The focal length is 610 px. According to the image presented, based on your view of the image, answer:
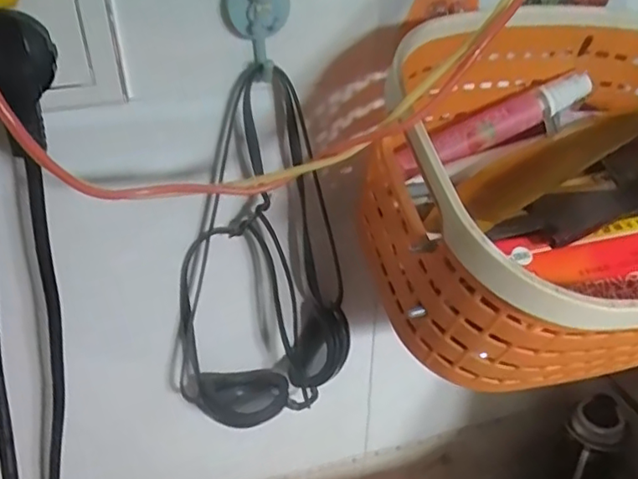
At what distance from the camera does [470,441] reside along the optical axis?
523 mm

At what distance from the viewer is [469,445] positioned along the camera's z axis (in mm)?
526

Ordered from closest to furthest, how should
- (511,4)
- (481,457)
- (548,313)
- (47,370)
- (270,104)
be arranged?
(548,313)
(511,4)
(270,104)
(47,370)
(481,457)

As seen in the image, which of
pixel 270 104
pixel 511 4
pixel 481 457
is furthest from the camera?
pixel 481 457

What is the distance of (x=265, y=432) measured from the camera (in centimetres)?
43.7

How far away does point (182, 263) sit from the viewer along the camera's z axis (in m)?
0.343

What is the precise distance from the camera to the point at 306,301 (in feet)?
1.266

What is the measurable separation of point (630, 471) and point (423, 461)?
0.160 meters

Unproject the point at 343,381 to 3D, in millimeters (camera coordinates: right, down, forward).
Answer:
(18, 102, 435)

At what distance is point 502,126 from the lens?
0.333 metres

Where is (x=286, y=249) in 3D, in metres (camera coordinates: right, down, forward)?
(-0.020, 0.006, 0.367)

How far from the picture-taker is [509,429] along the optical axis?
53.4 cm

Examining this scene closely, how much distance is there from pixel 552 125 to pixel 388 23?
0.108 m

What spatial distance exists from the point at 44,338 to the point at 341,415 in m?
0.220

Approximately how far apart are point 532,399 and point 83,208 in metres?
0.400

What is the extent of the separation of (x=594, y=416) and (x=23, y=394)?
1.319 feet

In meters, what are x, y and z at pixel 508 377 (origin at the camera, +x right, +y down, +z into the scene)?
(0.082, 0.060, 0.264)

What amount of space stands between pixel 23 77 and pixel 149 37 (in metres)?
0.099

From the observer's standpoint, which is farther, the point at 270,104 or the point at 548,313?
the point at 270,104

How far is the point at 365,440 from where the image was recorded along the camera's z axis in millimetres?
475

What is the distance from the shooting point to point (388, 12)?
313 mm

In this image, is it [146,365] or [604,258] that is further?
[146,365]

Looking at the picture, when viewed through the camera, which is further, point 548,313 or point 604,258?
point 604,258
